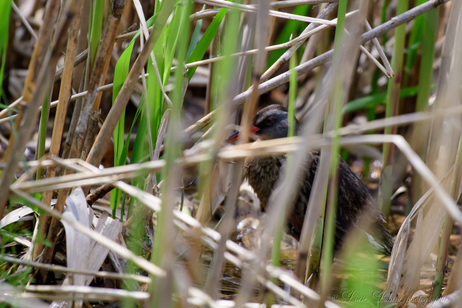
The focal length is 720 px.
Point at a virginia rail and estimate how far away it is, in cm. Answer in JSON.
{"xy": [347, 185], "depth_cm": 78.0}
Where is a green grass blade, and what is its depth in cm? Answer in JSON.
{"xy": [205, 41], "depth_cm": 64.8}
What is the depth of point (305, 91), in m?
1.01
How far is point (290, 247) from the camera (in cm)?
83.5
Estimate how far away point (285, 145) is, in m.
0.49
